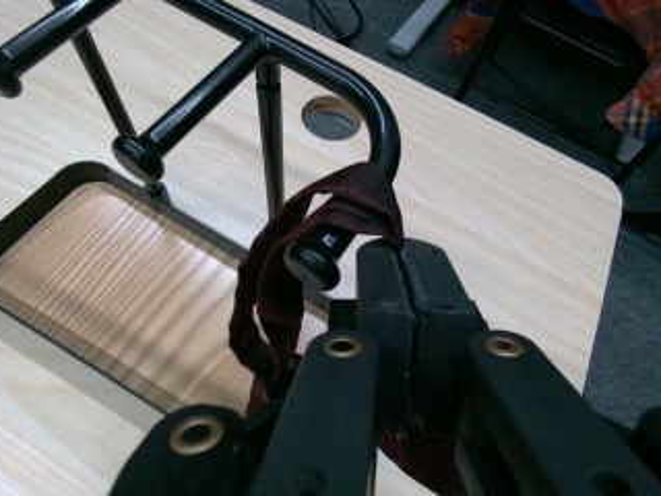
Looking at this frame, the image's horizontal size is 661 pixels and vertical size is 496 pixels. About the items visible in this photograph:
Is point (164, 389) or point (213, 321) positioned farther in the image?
point (213, 321)

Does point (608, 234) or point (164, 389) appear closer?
point (164, 389)

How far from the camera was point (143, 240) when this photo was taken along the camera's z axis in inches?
11.44

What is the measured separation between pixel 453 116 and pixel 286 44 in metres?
0.300

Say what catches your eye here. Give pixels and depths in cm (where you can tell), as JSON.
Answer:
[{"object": "dark red strap", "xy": [275, 280]}, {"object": "rack", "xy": [273, 50], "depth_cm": 12.1}]

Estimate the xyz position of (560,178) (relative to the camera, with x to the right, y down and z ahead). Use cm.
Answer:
(19.7, -5.9, 37.1)

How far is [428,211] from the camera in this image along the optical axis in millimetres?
337

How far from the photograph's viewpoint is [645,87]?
75.5 cm

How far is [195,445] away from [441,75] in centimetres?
139.7

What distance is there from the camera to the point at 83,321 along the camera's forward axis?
264mm

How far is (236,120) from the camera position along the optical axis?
356mm

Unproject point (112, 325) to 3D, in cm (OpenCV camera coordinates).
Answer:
(-12.5, 4.5, 26.5)

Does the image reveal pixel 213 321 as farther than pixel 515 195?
No

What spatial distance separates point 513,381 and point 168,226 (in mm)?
270

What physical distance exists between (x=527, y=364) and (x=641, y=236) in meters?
1.353

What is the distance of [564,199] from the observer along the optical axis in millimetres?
360

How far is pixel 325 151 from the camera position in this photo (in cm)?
35.2

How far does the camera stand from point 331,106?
387 mm
